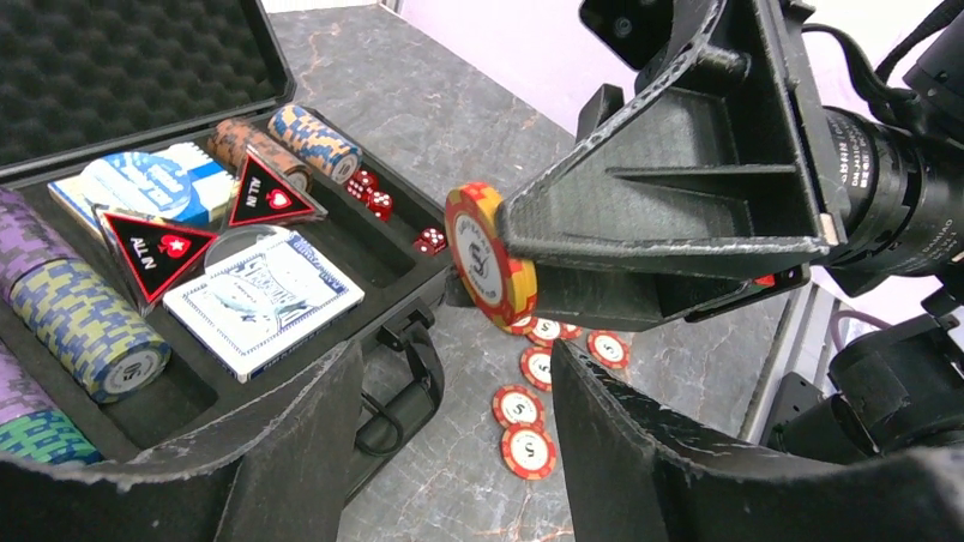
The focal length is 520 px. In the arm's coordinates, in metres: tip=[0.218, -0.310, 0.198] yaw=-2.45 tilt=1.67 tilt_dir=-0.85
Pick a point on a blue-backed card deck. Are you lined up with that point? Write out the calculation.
Blue-backed card deck: pixel (273, 293)
Going straight down, the gripper lands at: (457, 354)
Offset right in the picture ~ -0.073 m
Offset up in the picture ~ 0.116 m
Picture right, in the arm's axes = (cos(yaw), sin(yaw)) = (cos(-2.45), sin(-2.45)) = (-0.770, -0.638)
Picture up, in the arm's axes = (-sin(yaw), cos(yaw)) = (0.638, -0.770)
Move = offset right * picture right + offset up * picture up = -0.073 * (-0.770, -0.638) + 0.116 * (0.638, -0.770) = (0.130, -0.043) m
New position = tip + move = (0.218, -0.310) + (0.130, -0.043) = (0.348, -0.353) m
Length of the move = sqrt(0.130**2 + (-0.043)**2) = 0.137 m
Lined up (within 0.02 m)? 0.137 >= 0.02, so no
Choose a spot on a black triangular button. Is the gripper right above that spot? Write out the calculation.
Black triangular button: pixel (164, 248)
Going straight down, the gripper lands at: (457, 354)
Offset right in the picture ~ -0.135 m
Offset up in the picture ~ 0.130 m
Picture right, in the arm's axes = (cos(yaw), sin(yaw)) = (cos(-2.45), sin(-2.45)) = (-0.770, -0.638)
Picture up, in the arm's axes = (-sin(yaw), cos(yaw)) = (0.638, -0.770)
Move = offset right * picture right + offset up * picture up = -0.135 * (-0.770, -0.638) + 0.130 * (0.638, -0.770) = (0.187, -0.014) m
New position = tip + move = (0.218, -0.310) + (0.187, -0.014) = (0.405, -0.324) m
Length of the move = sqrt(0.187**2 + (-0.014)**2) = 0.188 m
Lined up (within 0.02 m)? 0.188 >= 0.02, so no
